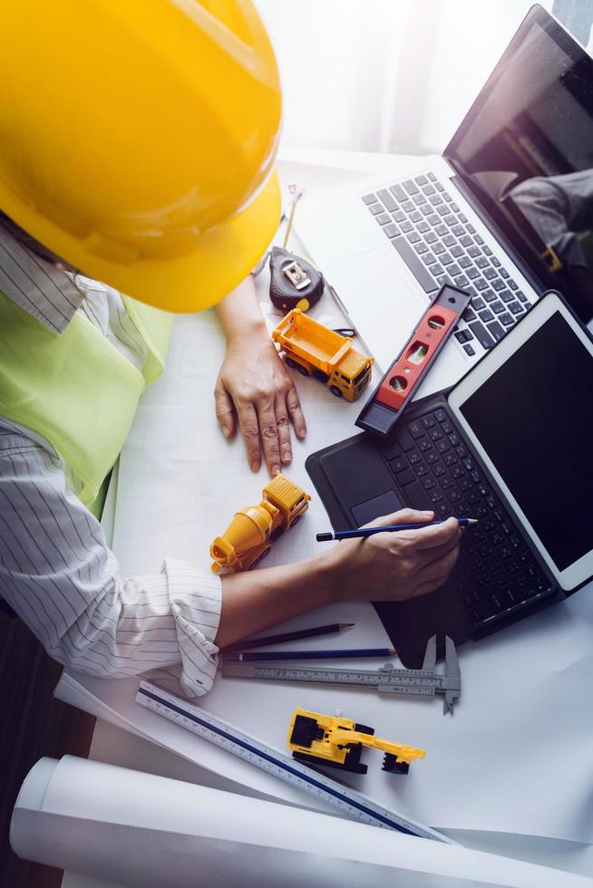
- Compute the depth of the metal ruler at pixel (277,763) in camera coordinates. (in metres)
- 0.856 m.
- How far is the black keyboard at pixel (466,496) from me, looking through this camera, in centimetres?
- 96.3 cm.
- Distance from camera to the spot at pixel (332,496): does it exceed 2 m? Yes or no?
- No.
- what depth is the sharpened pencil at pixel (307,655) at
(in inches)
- 35.6 in.
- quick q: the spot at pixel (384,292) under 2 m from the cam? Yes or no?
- Yes.
